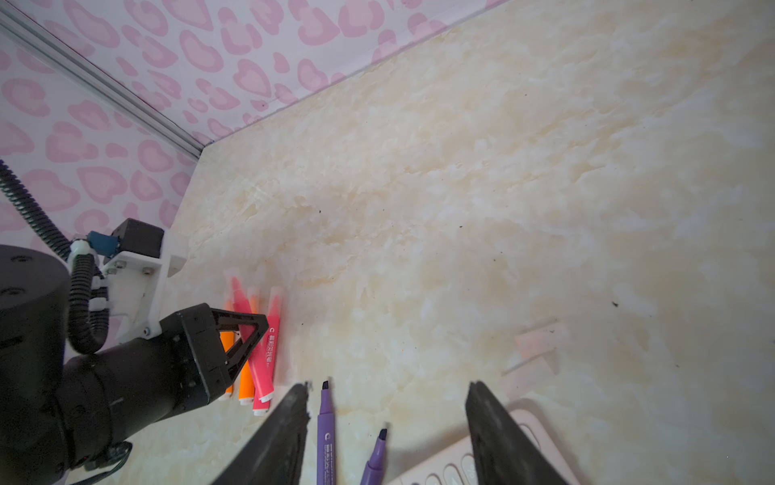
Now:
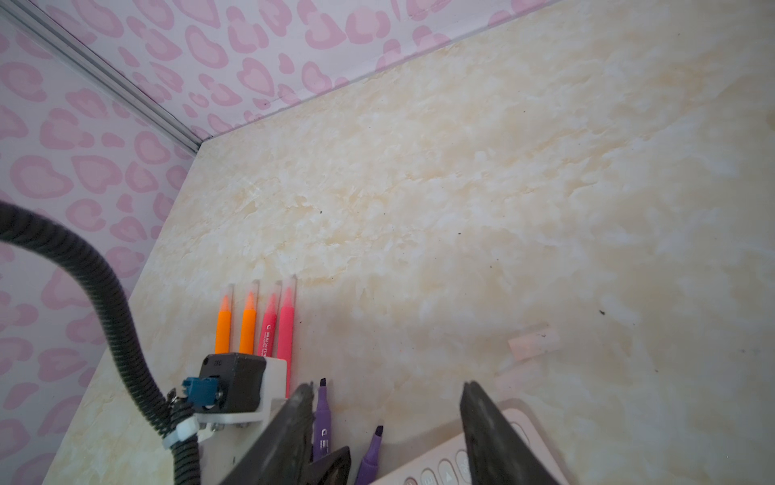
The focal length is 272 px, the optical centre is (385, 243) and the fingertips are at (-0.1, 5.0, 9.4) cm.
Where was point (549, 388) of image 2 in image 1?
[560, 386]
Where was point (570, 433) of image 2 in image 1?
[584, 434]
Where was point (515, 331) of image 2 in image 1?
[521, 327]
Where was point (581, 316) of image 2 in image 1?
[593, 309]
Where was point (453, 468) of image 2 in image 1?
[459, 473]
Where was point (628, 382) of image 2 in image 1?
[646, 378]
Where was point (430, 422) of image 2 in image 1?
[435, 424]
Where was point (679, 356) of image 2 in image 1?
[702, 349]
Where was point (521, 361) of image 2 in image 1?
[529, 359]
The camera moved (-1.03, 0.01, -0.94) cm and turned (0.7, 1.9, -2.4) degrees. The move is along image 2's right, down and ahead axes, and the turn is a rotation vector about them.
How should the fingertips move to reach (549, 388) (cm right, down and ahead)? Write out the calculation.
Same point in image 1: (560, 386)
Lens distortion: small
Without the rotation = (560, 386) rotated by (-0.7, -1.9, 2.4) degrees = (543, 394)
Shift in x = 543 - 549 = -6 px, too small to triangulate
Depth by eye ≈ 20.3 cm
Right of the camera ≈ 12.3 cm
Down from the camera ≈ 10.1 cm
From the fingertips = (right, down, depth) - fingertips = (12.3, 10.1, 20.3) - (-0.1, 5.0, 9.4) = (12.4, 5.1, 10.9) cm
Is that point where the fingertips would close? no
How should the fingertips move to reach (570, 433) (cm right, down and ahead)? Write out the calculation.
Same point in image 1: (584, 434)
Lens distortion: small
Without the rotation = (584, 434) rotated by (-0.7, -1.9, 2.4) degrees = (564, 442)
Shift in y = 442 - 433 = 9 px, too small to triangulate
Depth by eye ≈ 18.9 cm
Right of the camera ≈ 13.0 cm
Down from the camera ≈ 12.4 cm
From the fingertips = (right, down, depth) - fingertips = (13.0, 12.4, 18.9) - (-0.1, 5.0, 9.4) = (13.1, 7.4, 9.5) cm
Is that point where the fingertips would close? no
